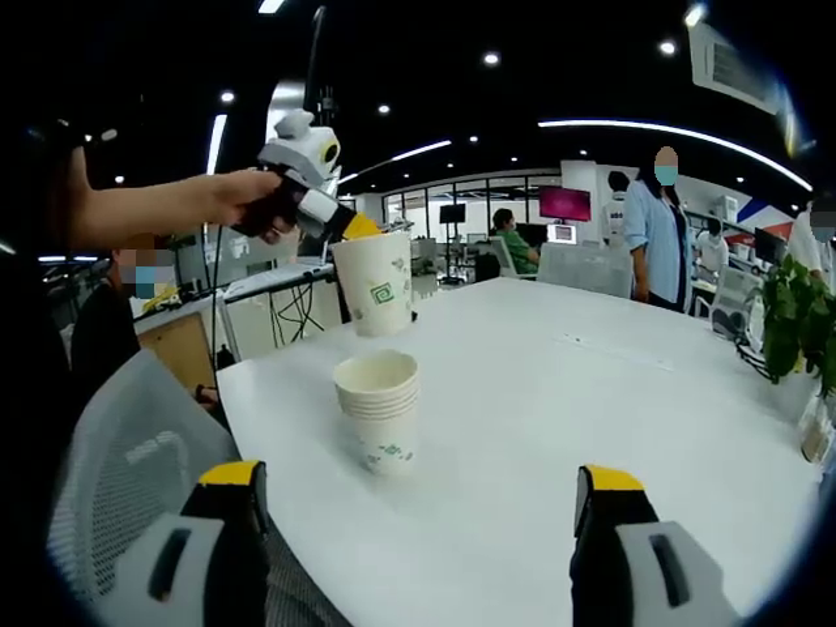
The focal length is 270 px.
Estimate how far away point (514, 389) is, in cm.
37.8
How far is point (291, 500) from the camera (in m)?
0.208
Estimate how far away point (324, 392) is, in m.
0.397
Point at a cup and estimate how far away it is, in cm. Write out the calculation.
Position in the image: (372, 264)
Endpoints: (369, 236), (387, 333)
Span in pixels = √((387 − 369)² + (333 − 236)²) = 99 px
Actual span ≈ 8.3 cm
Distance = focal length × actual span ÷ span in pixels = 270 × 8.3 ÷ 99 = 22.6 cm
